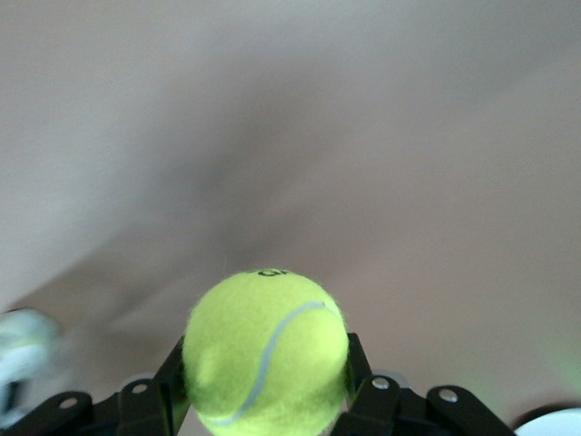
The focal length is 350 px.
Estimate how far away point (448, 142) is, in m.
0.321
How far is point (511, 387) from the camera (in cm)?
49.1
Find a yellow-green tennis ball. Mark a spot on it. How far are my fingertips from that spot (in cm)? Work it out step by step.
Where the fingertips would meet: at (269, 347), depth ≈ 16.4 cm
Yellow-green tennis ball: at (267, 342), depth ≈ 11.7 cm
Forward = object depth - fingertip depth = 11.7 - 16.4 = -4.7 cm
Right of the fingertips ≈ 0.2 cm
Down from the fingertips ≈ -1.8 cm
Straight-line distance = √(forward² + right² + down²) = √((-4.7)² + 0.2² + (-1.8)²) = 5.0 cm
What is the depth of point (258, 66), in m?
0.289
